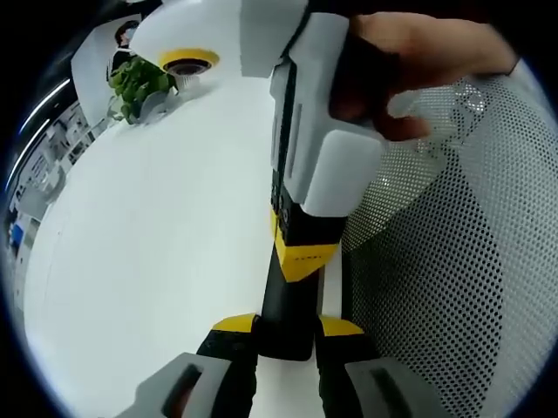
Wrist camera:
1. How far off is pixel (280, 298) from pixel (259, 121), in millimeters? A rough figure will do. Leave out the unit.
295
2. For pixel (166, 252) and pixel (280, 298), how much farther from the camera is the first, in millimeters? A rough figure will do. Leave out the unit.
35
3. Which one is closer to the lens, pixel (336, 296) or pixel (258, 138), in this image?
pixel (336, 296)
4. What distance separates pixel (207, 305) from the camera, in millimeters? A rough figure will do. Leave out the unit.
129
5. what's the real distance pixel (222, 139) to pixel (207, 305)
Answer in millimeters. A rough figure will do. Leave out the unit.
244
